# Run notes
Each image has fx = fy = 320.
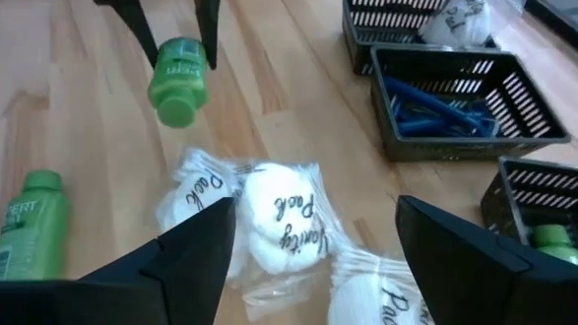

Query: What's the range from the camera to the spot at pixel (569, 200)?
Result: 266 millimeters
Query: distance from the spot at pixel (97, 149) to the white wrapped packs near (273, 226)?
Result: 176 millimeters
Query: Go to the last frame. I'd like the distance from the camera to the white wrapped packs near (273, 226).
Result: 216 millimeters
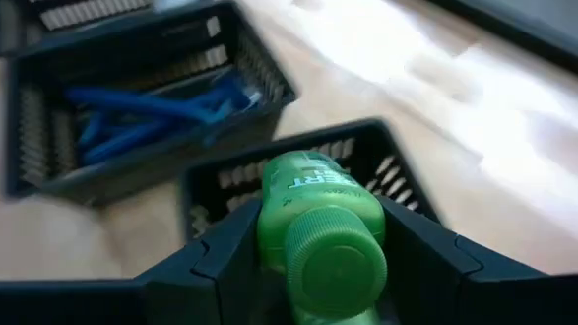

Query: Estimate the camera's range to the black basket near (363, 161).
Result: 178 millimeters
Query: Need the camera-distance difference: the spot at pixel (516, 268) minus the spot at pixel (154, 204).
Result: -145 millimeters
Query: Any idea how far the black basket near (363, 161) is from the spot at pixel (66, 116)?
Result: 204 millimeters
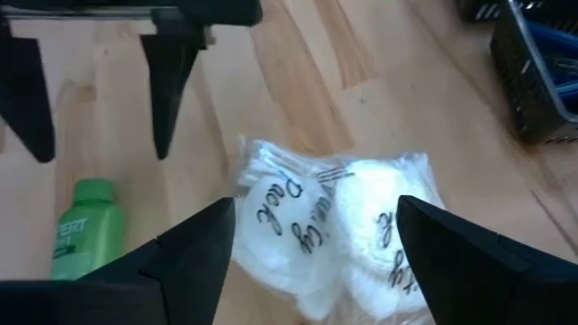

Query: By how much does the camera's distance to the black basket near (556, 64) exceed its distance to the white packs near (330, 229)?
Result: 50 millimeters
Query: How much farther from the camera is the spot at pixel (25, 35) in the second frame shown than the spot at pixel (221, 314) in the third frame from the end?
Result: 36 millimeters
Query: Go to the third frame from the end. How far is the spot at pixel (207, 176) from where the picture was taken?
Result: 241 millimeters
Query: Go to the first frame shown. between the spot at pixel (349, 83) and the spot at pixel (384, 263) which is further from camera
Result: the spot at pixel (349, 83)
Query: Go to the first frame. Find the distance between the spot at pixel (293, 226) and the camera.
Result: 221 millimeters
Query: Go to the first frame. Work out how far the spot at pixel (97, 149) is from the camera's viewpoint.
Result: 278 millimeters
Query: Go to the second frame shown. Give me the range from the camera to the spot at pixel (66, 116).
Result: 223 millimeters
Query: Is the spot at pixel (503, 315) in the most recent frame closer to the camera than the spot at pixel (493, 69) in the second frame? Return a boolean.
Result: true
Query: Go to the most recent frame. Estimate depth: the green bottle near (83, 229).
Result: 184 millimeters
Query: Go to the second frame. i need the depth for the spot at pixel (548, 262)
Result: 181 millimeters
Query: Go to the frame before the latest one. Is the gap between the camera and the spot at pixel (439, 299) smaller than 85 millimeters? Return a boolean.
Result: true
